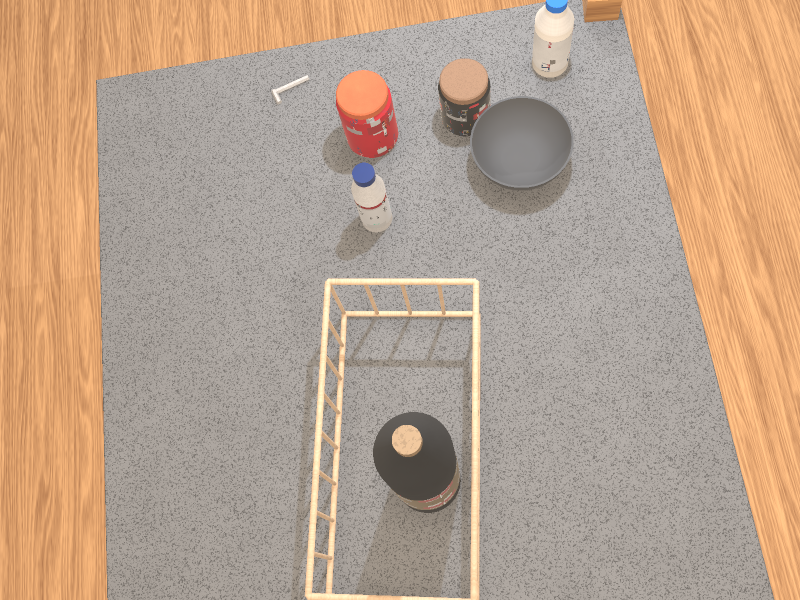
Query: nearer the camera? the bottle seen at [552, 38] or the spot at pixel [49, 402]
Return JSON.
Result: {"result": "bottle seen at [552, 38]"}
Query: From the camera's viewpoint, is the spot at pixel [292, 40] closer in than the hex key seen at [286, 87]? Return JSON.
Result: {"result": false}
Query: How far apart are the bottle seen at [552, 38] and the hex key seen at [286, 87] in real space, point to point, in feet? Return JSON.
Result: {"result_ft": 1.4}
